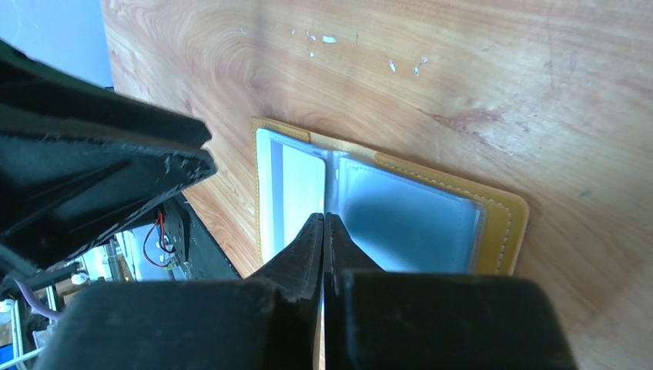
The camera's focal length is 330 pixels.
Query: Give the depth of point (78, 59) relative to the camera.
A: 6.1 inches
B: 9.3 inches
C: 14.3 inches
D: 21.8 inches
Result: D
Query: How far does point (584, 103) lie from the point of view of this shot?
A: 0.4 inches
B: 1.6 inches
C: 0.8 inches
D: 3.2 inches
Result: D
Query: I'd like the distance from the camera to point (97, 28).
A: 34.0 inches
B: 21.5 inches
C: 13.6 inches
Result: B
Query: Which is farther from the spot the photo was taken from, point (286, 119) or point (601, 32)?
A: point (286, 119)
B: point (601, 32)
Result: A
Query: Distance from point (199, 22) to point (601, 32)?
A: 6.5 inches
B: 9.7 inches
C: 14.3 inches
Result: B
